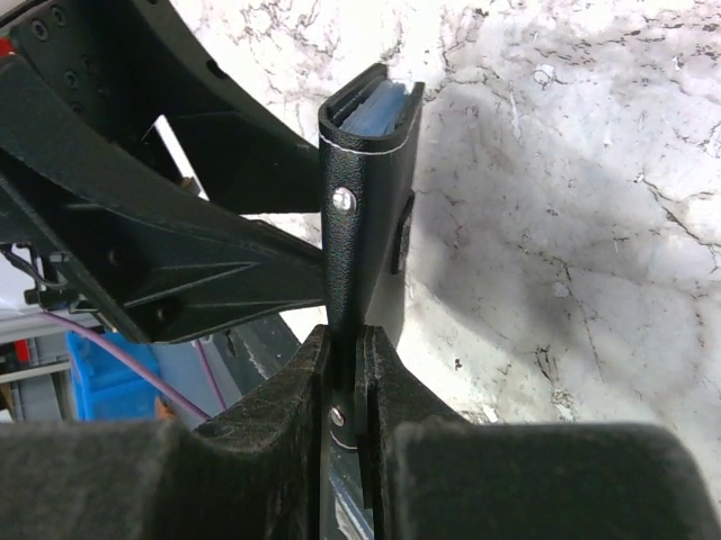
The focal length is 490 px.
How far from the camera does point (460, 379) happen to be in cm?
21.9

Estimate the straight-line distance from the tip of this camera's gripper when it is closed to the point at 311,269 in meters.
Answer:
0.029

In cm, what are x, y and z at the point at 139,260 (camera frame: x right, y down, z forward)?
(-7.6, -0.3, 16.9)

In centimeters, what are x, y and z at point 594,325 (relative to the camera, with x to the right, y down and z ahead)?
(7.8, 1.9, 16.1)

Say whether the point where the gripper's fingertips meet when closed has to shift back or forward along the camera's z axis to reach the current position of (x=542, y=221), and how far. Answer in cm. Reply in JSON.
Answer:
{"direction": "forward", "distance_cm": 2.3}

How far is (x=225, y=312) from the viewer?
0.182 meters

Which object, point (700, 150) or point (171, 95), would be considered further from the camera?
point (171, 95)

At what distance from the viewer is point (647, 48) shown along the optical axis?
0.135 meters

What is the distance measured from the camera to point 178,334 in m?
0.180

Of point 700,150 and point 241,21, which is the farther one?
point 241,21

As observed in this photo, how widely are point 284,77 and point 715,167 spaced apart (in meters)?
0.255

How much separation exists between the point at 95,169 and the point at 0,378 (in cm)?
280.6

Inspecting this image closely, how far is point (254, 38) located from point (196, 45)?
0.177 metres

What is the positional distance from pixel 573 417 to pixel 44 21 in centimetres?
21.4

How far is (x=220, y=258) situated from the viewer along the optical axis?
0.165 m

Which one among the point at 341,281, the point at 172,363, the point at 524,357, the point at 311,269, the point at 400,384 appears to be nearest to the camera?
the point at 400,384

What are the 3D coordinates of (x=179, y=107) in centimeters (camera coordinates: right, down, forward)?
(-6.8, -6.1, 18.5)

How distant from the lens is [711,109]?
0.409 feet

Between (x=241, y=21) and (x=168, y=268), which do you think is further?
(x=241, y=21)

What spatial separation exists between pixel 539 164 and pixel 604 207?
0.093 ft

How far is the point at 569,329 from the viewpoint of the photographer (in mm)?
169

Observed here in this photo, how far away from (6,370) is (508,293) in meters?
2.894

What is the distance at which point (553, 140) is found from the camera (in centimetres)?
16.4

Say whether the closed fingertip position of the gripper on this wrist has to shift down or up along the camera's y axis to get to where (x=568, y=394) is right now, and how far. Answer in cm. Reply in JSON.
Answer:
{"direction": "down", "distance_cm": 2.5}

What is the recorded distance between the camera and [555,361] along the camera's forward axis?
175 millimetres

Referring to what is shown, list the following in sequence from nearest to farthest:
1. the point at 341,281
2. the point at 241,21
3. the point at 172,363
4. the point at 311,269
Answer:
the point at 341,281, the point at 311,269, the point at 241,21, the point at 172,363

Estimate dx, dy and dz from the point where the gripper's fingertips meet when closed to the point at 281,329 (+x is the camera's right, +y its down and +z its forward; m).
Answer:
(-0.058, 0.026, 0.229)
